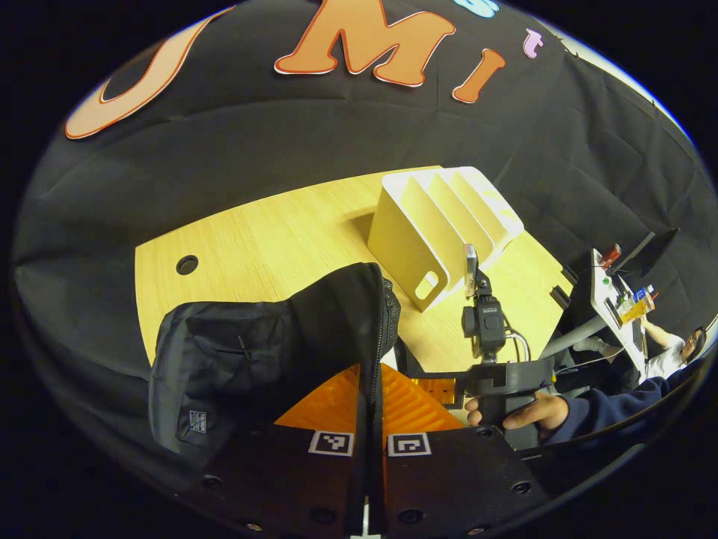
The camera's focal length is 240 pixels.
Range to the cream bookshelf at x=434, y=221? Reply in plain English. Roughly 17.9in from the viewpoint.
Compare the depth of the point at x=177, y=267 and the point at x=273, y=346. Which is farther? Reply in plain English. I think the point at x=177, y=267.
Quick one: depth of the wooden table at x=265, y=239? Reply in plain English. 20.6in from the camera.
